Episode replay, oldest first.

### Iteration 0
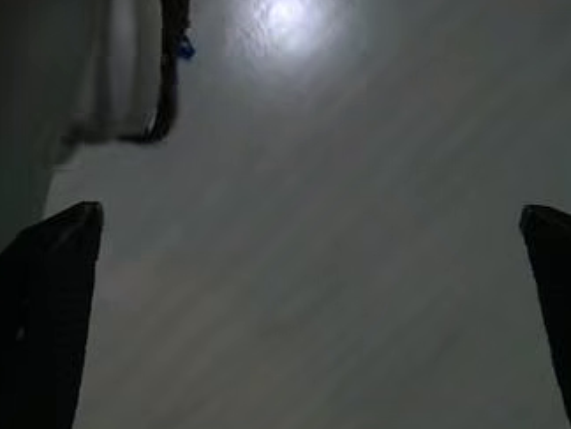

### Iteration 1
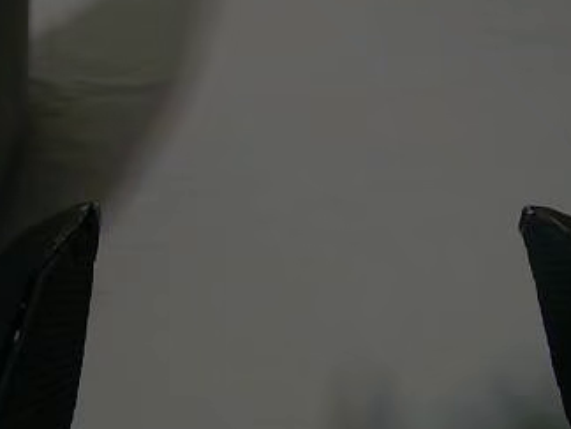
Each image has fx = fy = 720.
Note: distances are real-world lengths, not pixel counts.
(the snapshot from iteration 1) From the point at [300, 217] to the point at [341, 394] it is 107 mm.
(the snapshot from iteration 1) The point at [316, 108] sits 479 mm from the camera.
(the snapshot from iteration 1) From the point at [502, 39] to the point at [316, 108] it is 132 mm.
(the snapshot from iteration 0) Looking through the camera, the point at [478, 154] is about 612 mm away.
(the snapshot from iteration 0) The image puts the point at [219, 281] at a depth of 642 mm.
